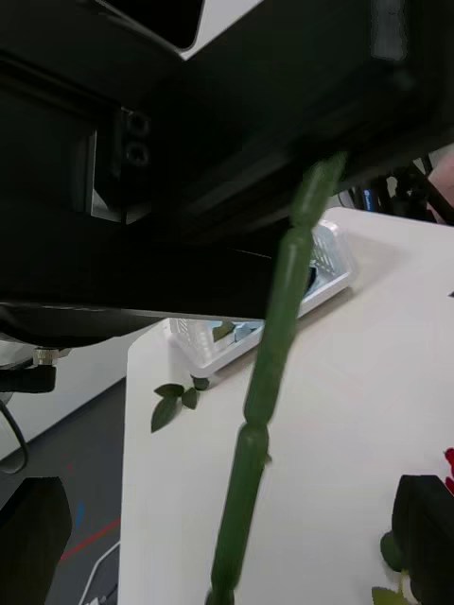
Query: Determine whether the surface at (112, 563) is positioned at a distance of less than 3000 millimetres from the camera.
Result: yes
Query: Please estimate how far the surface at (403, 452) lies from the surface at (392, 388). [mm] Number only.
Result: 92
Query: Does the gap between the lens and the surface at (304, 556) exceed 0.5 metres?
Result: no
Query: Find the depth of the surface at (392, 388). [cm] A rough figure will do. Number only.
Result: 46
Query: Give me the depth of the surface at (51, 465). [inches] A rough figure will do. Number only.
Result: 93
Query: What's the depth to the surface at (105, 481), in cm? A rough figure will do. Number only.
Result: 194
